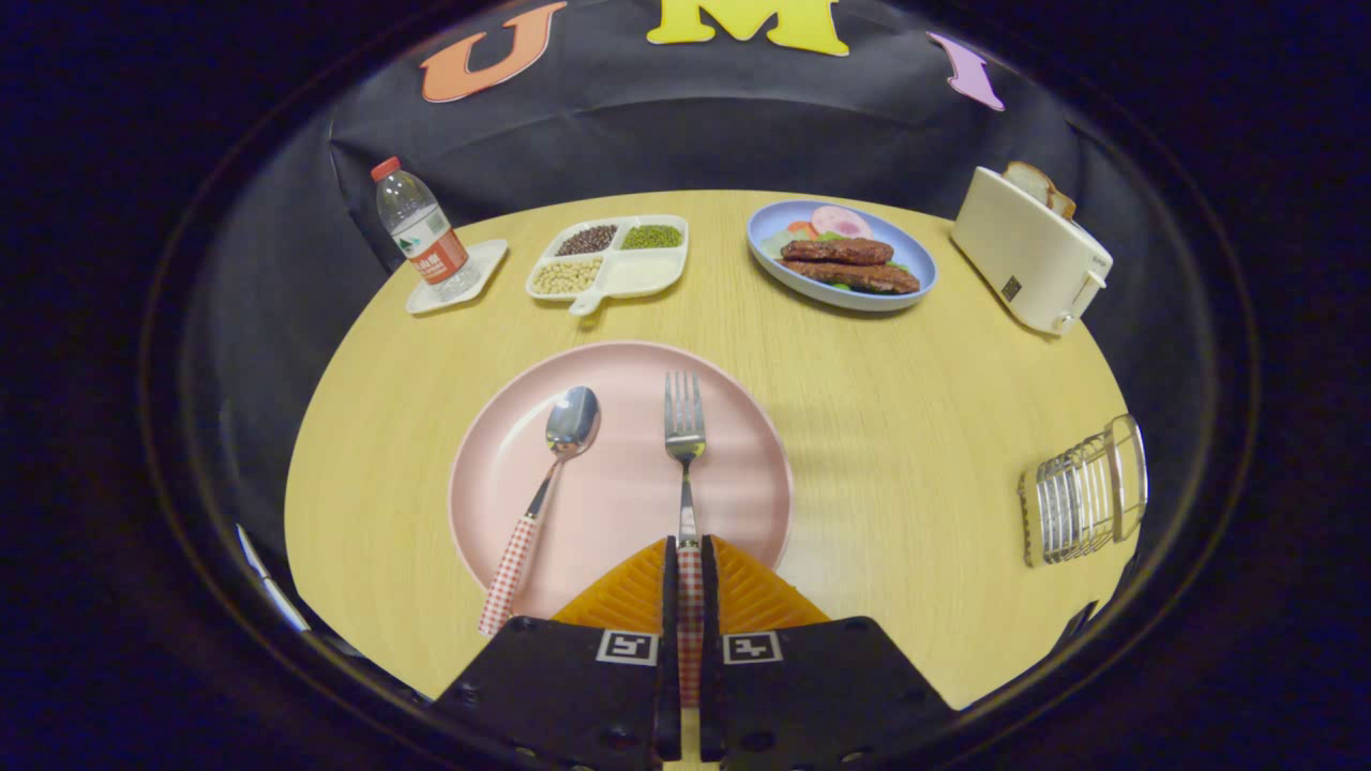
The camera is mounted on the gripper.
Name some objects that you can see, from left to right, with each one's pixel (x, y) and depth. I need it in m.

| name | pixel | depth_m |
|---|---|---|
| silver spoon | [573, 422] | 0.217 |
| pink plate | [620, 496] | 0.196 |
| white divided tray | [621, 273] | 0.312 |
| blue plate | [770, 220] | 0.353 |
| grilled sausage | [860, 252] | 0.275 |
| grilled sausage | [879, 278] | 0.260 |

